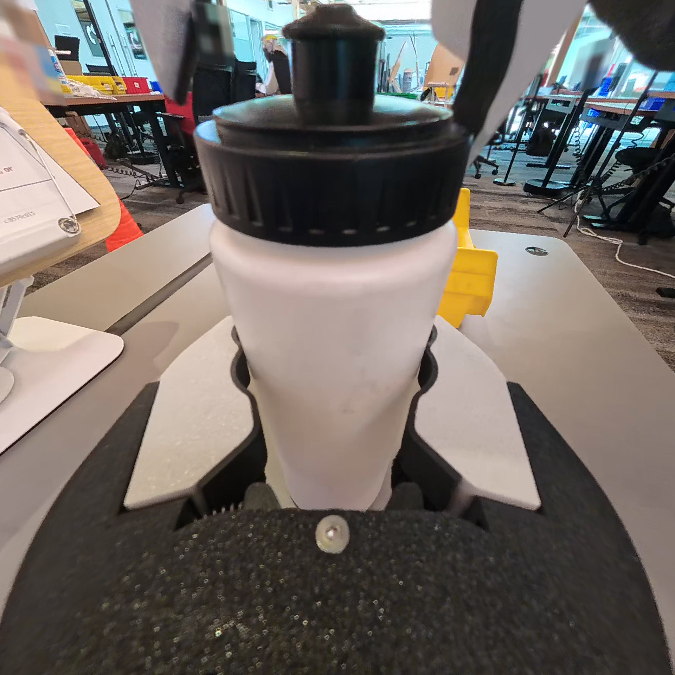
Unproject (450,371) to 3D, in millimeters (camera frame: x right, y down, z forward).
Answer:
(36, 11, 91)

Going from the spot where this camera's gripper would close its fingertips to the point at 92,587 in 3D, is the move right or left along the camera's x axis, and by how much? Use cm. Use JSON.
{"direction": "left", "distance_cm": 3.8}

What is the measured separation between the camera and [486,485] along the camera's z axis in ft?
0.198

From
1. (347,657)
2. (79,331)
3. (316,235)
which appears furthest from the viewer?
(79,331)

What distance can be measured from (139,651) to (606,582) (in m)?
0.071

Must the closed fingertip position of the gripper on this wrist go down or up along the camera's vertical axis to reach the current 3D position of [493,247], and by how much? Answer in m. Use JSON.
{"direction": "up", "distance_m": 0.148}

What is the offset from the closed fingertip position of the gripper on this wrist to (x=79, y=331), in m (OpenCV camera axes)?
(-0.286, 0.003, 0.173)

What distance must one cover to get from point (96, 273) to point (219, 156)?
495 mm

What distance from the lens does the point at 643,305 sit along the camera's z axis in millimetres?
1530

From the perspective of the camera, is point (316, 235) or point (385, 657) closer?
point (385, 657)

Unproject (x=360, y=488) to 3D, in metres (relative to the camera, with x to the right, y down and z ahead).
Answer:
(0.012, 0.076, 0.143)

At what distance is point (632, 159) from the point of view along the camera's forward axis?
2323 mm

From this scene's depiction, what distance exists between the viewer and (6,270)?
0.595ft

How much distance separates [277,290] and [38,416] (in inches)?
11.82

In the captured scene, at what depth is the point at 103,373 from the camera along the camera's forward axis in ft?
0.906

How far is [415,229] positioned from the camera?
2.42 inches

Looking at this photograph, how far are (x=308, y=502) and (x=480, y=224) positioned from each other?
273.5 cm

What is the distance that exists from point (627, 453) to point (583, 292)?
258mm

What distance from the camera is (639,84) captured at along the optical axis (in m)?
3.048

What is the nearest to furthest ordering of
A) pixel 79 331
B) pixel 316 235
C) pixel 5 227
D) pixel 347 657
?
1. pixel 347 657
2. pixel 316 235
3. pixel 5 227
4. pixel 79 331

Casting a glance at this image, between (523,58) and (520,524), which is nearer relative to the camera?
(520,524)

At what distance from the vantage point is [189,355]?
97 mm

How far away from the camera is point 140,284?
39.5 centimetres

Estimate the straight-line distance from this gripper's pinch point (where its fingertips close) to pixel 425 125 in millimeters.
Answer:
95

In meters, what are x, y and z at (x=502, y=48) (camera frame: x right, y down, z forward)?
(0.044, -0.077, 0.075)

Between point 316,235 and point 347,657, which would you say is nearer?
point 347,657

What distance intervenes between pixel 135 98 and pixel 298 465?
305.5 cm
